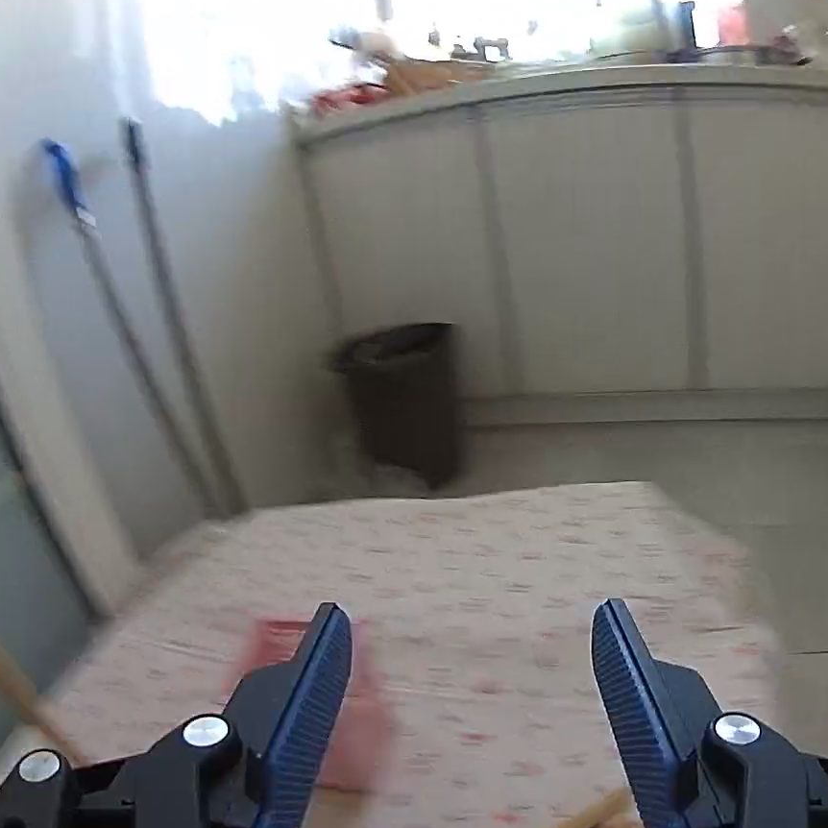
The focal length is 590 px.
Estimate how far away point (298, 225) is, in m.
1.174
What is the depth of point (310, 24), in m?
1.141
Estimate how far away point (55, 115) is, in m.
0.543
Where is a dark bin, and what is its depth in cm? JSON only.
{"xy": [399, 373], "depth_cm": 106.2}
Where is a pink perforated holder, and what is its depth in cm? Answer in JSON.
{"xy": [362, 733], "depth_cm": 37.1}
